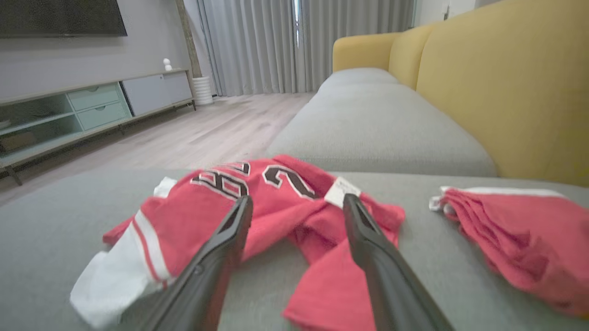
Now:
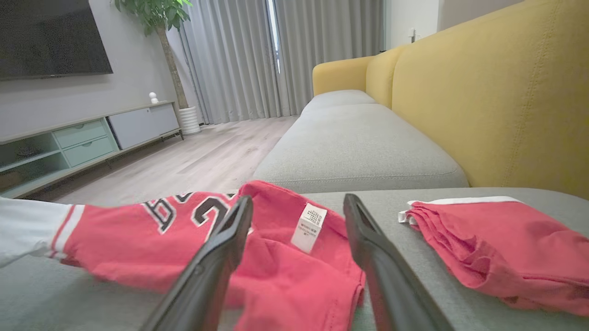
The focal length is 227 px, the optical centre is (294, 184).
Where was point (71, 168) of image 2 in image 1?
[84, 131]
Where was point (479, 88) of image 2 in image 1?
[523, 72]
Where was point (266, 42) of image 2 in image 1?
[286, 12]
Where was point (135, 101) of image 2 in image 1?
[149, 66]
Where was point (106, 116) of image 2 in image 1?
[119, 80]
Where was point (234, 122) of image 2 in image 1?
[248, 95]
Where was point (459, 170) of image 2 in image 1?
[488, 160]
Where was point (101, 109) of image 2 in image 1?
[114, 73]
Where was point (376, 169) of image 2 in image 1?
[399, 152]
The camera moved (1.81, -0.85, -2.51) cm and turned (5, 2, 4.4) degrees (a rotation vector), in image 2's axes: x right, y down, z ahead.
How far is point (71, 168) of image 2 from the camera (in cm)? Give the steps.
Match in image 1: (84, 131)
Lens distortion: too large to triangulate
Depth ≈ 169.3 cm
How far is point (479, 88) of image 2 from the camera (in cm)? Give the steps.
Match in image 1: (523, 72)
Lens distortion: too large to triangulate
Depth ≈ 51.5 cm
